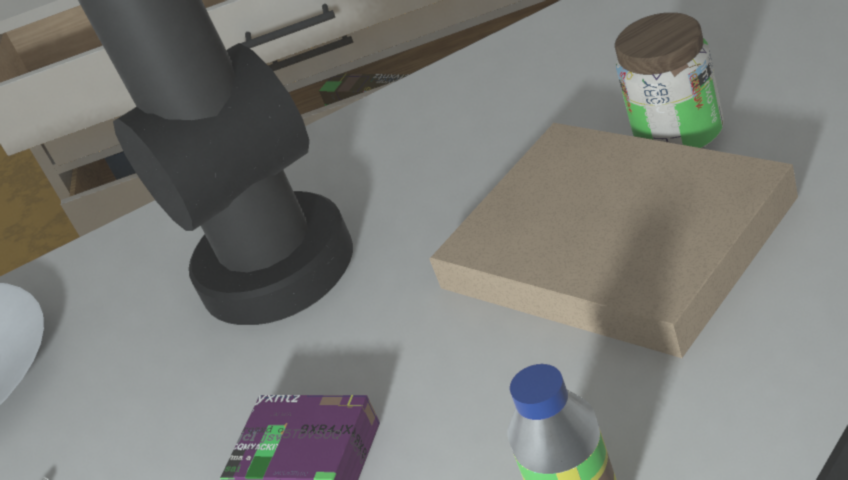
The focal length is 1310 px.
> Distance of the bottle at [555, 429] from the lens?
0.718 metres.
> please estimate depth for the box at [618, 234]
0.925 metres.
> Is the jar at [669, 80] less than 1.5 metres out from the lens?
Yes.
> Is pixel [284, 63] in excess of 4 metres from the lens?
No.
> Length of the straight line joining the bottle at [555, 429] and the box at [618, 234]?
0.242 metres.
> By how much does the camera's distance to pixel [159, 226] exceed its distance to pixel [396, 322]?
0.201 metres.
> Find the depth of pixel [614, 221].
0.937 metres.
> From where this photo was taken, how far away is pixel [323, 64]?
1.924 metres.
